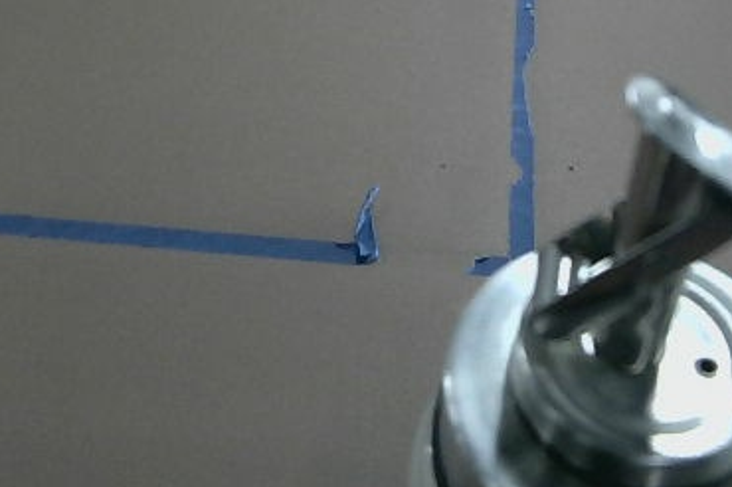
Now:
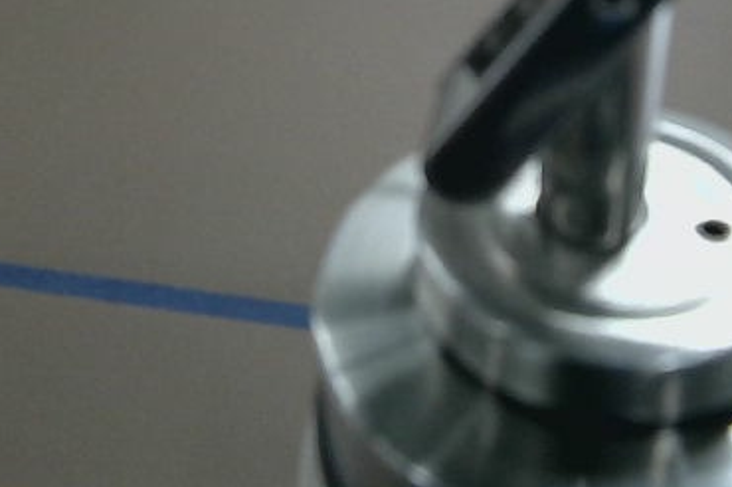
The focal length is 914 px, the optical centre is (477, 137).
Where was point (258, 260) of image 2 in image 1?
[274, 203]
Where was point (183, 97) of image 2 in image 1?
[201, 61]
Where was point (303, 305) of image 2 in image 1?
[317, 244]
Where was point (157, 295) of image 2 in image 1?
[187, 238]
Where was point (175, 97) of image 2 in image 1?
[193, 61]
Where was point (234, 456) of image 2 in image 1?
[260, 370]
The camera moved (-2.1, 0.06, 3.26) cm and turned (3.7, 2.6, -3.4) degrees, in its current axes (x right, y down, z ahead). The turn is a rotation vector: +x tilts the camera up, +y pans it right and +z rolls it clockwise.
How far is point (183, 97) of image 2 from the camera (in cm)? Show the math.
In image 1: (201, 61)
Lens distortion: small
Without the rotation = (201, 61) rotated by (-3.7, -2.6, 3.4) degrees = (160, 102)
Parallax in x = 160 − 183 = -23 px
Pixels from centre = 160 − 477 = -317 px
Depth = (focal length × move right − pixels from centre × move ahead) / parallax = (914 × (-2.1) − (-317) × 3.26) / (-23) = (-1919.4 − (-1033.42)) / (-23) = -885.98 / (-23) = 38.5 cm
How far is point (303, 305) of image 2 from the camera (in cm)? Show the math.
In image 1: (317, 244)
Lens distortion: small
Without the rotation = (317, 244) rotated by (-3.7, -2.6, 3.4) degrees = (264, 294)
Parallax in x = 264 − 303 = -39 px
Pixels from centre = 264 − 477 = -213 px
Depth = (focal length × move right − pixels from centre × move ahead) / parallax = (914 × (-2.1) − (-213) × 3.26) / (-39) = (-1919.4 − (-694.38)) / (-39) = -1225.02 / (-39) = 31.4 cm
